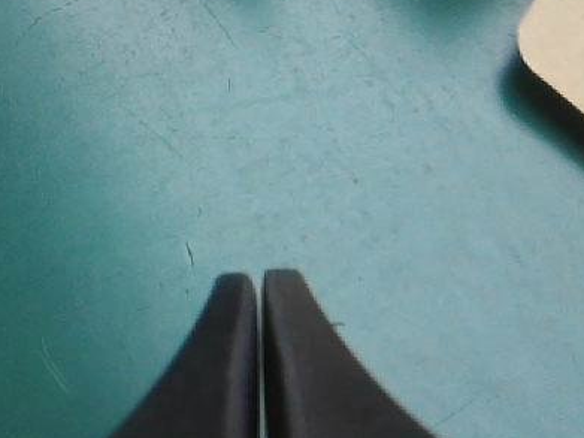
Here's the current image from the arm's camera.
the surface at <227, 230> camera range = 10.1 inches.
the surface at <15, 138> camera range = 10.6 inches.
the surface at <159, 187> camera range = 10.3 inches.
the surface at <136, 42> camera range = 11.4 inches.
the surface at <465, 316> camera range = 9.6 inches.
